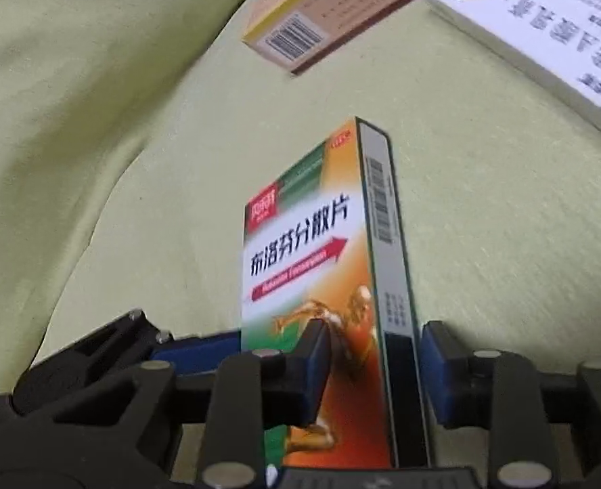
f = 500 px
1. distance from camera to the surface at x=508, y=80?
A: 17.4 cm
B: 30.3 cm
A
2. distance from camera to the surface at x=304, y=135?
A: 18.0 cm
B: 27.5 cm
B
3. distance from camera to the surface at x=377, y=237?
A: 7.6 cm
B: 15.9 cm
B
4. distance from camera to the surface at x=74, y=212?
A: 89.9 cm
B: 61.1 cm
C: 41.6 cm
B
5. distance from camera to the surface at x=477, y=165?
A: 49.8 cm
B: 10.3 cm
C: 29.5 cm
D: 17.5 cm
D
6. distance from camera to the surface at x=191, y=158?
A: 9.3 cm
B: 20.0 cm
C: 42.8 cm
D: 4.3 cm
C
